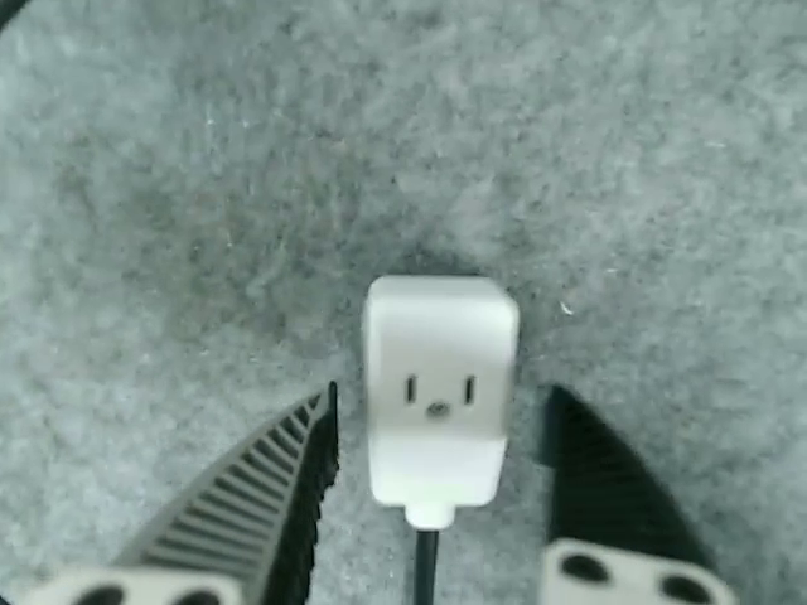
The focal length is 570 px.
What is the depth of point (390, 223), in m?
0.13
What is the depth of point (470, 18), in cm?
11.3
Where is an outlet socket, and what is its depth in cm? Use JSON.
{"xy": [440, 380], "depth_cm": 10.8}
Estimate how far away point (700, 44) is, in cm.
11.1
